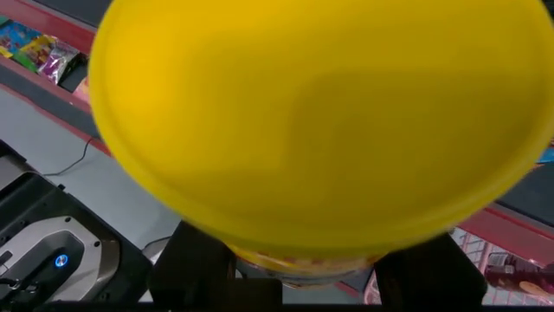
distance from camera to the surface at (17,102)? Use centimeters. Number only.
147.1
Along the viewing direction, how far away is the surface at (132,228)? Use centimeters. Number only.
119.8
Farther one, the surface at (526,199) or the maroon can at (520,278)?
maroon can at (520,278)
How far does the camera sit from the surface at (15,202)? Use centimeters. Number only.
39.2
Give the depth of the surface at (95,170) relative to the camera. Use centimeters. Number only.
130.0
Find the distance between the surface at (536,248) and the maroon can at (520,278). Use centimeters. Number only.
27.4
